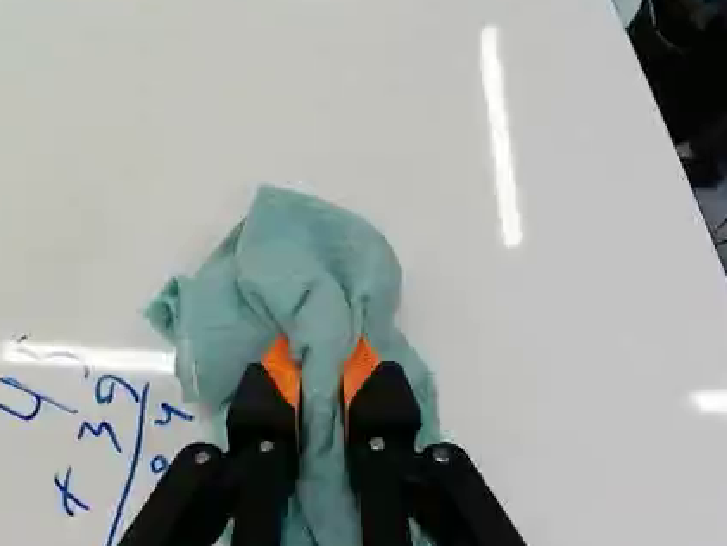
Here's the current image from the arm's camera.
[request] Find out if the surface at <474, 515> is farther than 20 cm from the camera
[reply] No.
[request] Is the surface at <334, 159> out past 20 cm from the camera?
[reply] Yes.
[request] Looking at this photo, is the surface at <636, 443> or the surface at <373, 49> farther from where the picture was taken? Answer in a sentence.
[reply] Of the surface at <636, 443> and the surface at <373, 49>, the one with the larger depth is the surface at <373, 49>.
[request] For this image, determine the depth of the surface at <7, 50>. Answer in a sentence.
[reply] The estimated depth of the surface at <7, 50> from the camera is 31.0 cm.
[request] The surface at <2, 488> — depth? Answer in a sentence.
[reply] The camera sees the surface at <2, 488> at a depth of 19.0 cm.
[request] What's the distance from my viewpoint to the surface at <427, 97>? Answer in a sentence.
[reply] The distance from the camera to the surface at <427, 97> is 33.9 cm.
